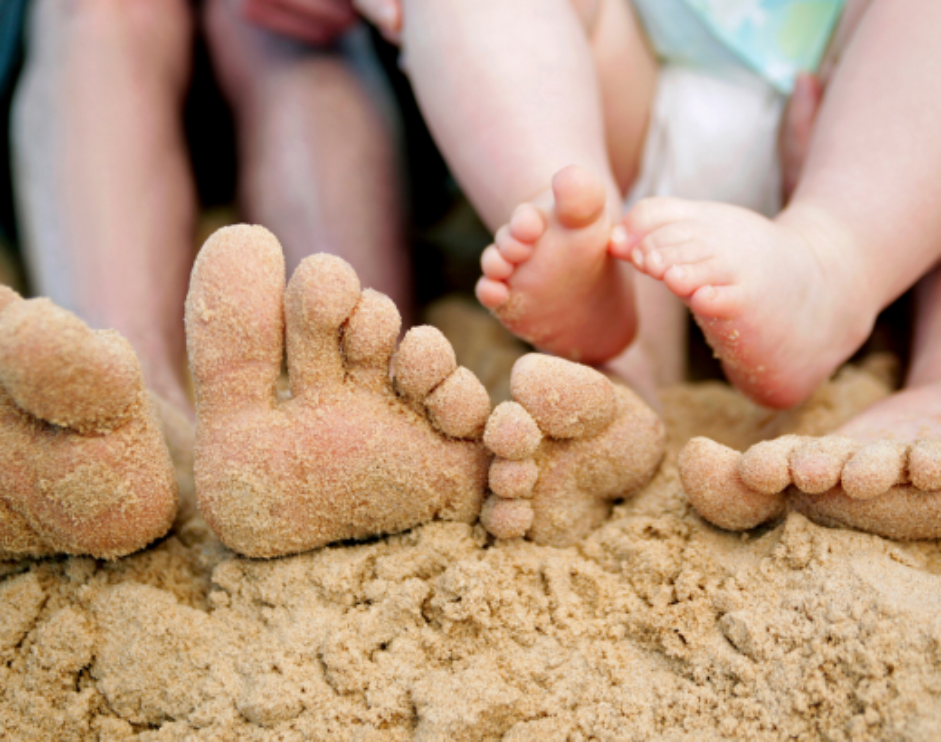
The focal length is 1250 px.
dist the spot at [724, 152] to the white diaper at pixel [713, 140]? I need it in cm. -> 0.7 cm or so.
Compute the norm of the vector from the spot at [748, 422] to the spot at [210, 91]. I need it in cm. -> Straight line: 27.5 cm.
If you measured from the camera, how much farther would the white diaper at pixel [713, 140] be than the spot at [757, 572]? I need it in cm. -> Looks like 16.0 cm.
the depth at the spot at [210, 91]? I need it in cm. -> I'd say 54.8 cm.
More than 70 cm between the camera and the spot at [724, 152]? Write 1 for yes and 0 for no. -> 0
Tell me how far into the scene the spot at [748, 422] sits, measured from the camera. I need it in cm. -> 44.8 cm, roughly.
